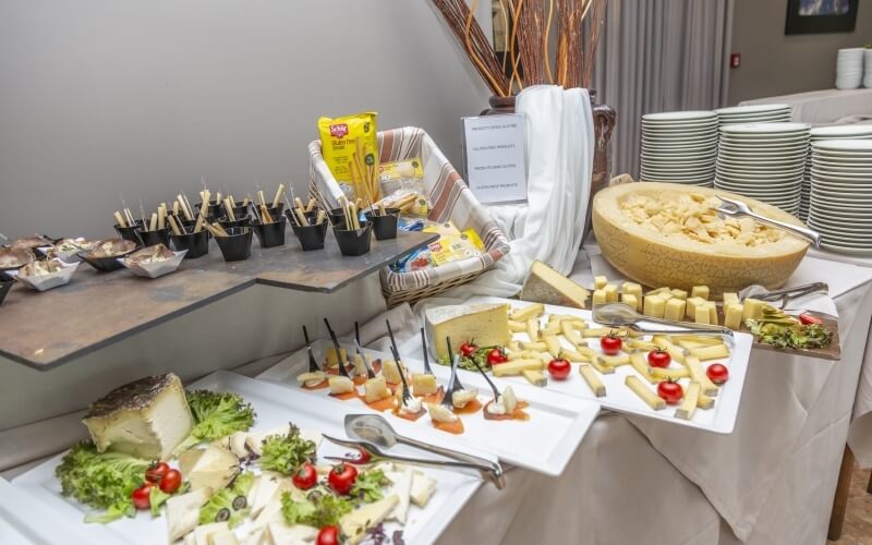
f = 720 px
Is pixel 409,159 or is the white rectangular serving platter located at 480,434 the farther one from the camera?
Pixel 409,159
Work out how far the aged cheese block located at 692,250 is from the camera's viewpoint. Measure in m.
1.41m
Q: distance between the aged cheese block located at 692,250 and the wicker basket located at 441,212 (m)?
0.52m
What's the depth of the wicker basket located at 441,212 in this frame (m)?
1.54m
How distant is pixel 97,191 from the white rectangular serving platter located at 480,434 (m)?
0.77m
